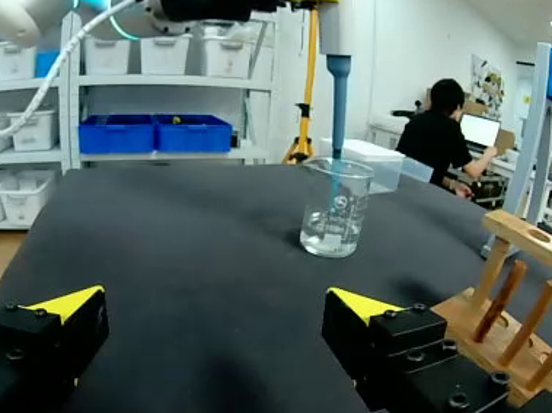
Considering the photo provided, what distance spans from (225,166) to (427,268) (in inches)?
15.28

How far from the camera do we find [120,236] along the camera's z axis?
0.27 m

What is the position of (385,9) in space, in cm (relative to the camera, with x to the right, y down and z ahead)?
(116.8, -185.8, 242.5)

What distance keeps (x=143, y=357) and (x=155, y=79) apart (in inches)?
62.25

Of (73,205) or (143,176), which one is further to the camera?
(143,176)

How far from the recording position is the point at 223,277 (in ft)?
0.78

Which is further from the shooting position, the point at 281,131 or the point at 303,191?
the point at 281,131

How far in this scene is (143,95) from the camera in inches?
75.13

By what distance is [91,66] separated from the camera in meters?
1.28

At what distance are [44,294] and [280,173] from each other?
433 millimetres

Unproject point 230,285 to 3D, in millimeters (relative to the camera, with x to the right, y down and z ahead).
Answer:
(-33, 61, 227)

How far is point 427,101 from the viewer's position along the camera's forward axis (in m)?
2.95

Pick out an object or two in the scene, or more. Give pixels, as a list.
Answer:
- beaker (334, 207)

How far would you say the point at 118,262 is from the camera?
227 millimetres

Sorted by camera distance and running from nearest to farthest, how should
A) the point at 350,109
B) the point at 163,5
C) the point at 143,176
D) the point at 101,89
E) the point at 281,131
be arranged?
the point at 163,5 → the point at 143,176 → the point at 101,89 → the point at 281,131 → the point at 350,109

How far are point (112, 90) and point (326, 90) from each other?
5.515 feet

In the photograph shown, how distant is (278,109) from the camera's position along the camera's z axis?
232.4 cm

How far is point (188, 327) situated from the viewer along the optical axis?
0.18m
